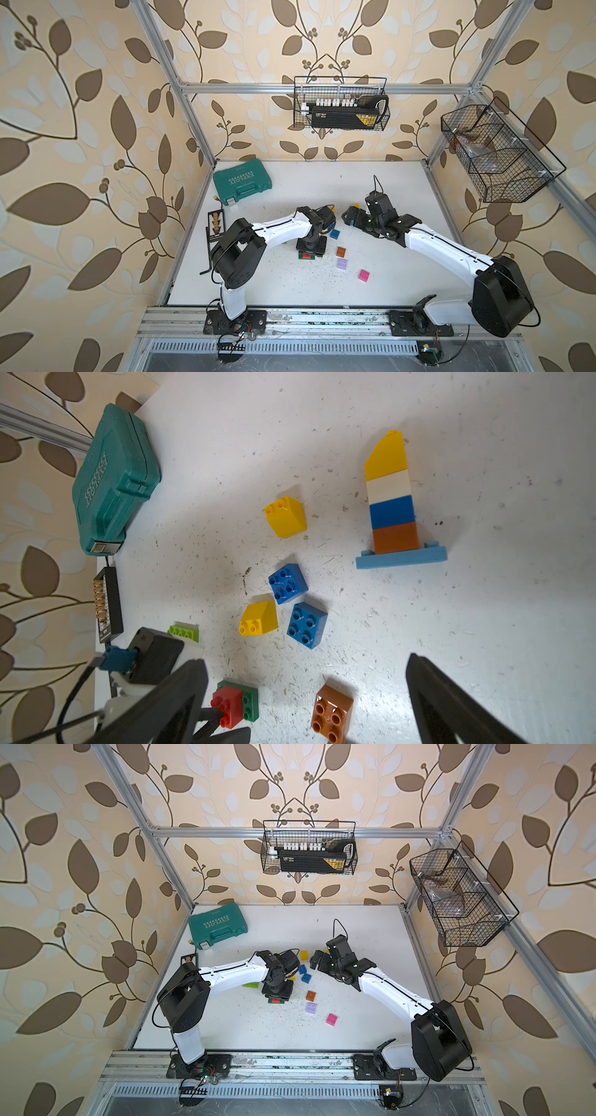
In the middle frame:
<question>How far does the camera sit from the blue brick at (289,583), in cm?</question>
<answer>22</answer>
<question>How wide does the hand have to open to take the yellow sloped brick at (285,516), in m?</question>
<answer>0.04</answer>
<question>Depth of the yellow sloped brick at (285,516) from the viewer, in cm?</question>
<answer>22</answer>
